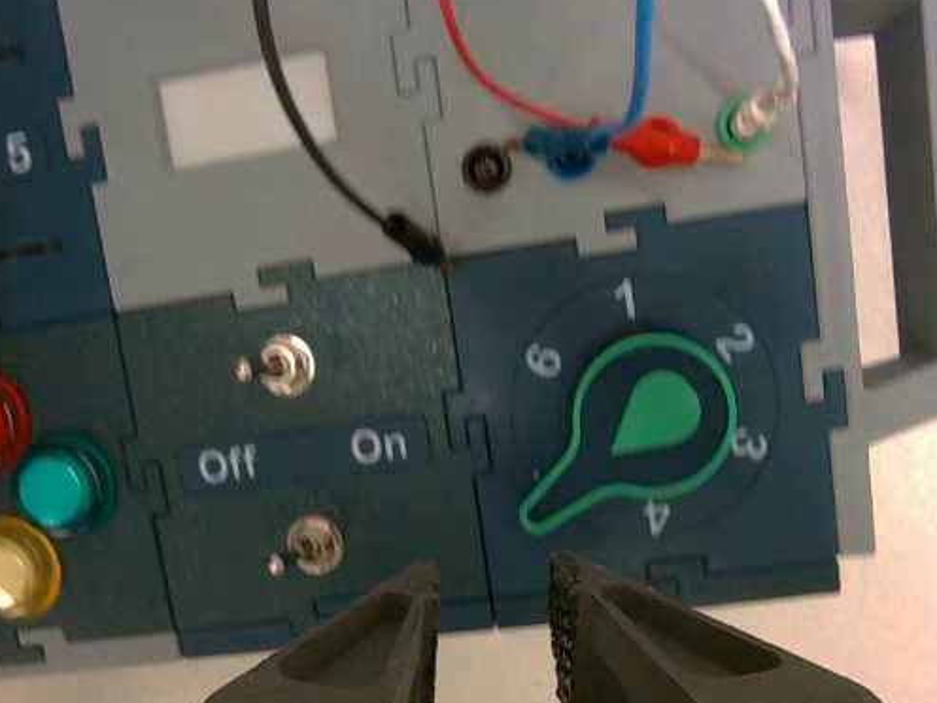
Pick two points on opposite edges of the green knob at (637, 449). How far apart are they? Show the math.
Actual size ≈ 3.9 cm
Edge pixels: (568, 416), (704, 482)
Size in the image = √((704 − 568)² + (482 − 416)²) = 151 px
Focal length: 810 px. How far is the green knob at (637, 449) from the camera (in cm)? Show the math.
Depth = focal length × actual size / size in the image = 810 × 3.9 / 151 = 20.9 cm
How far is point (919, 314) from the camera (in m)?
0.23
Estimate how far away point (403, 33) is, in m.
0.22
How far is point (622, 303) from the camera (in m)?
0.22
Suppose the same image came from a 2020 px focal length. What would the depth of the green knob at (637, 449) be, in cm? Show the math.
Depth = focal length × actual size / size in the image = 2020 × 3.9 / 151 = 52.2 cm
